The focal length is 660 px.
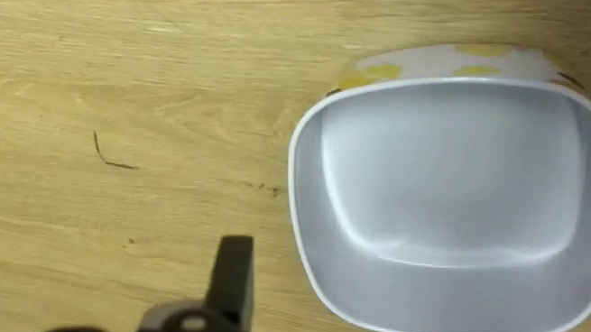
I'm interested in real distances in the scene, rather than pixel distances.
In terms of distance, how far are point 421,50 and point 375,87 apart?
5.1 centimetres

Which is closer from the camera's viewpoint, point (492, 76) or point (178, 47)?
point (492, 76)

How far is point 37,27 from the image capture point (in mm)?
432

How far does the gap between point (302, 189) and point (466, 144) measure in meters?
0.10

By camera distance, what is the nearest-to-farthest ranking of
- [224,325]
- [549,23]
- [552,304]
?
[224,325], [549,23], [552,304]

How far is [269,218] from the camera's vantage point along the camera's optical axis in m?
0.47

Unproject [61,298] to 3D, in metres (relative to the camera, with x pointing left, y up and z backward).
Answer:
(0.202, -0.115, -0.566)

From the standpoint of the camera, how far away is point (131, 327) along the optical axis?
56.3 cm

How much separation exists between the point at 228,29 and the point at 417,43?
0.11m

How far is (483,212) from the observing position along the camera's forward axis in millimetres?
421

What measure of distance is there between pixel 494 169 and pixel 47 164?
1.041 ft

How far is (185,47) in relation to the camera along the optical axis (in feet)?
1.36

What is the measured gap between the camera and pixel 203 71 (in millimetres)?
420

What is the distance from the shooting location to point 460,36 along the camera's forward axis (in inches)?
14.60

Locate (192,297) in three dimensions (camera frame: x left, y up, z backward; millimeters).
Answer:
(83, -106, -527)

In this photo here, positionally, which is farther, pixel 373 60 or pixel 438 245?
pixel 438 245

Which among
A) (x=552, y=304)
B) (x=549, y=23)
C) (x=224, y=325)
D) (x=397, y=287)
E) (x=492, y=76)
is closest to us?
(x=224, y=325)

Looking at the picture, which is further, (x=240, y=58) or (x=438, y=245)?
(x=438, y=245)

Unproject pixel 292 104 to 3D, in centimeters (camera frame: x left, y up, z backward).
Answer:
(0.2, 3.8, -41.7)

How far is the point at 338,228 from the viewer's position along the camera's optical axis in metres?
0.44

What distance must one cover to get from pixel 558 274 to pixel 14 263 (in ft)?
1.41

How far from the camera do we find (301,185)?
0.39 m

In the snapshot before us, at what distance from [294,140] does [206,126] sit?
10.6cm
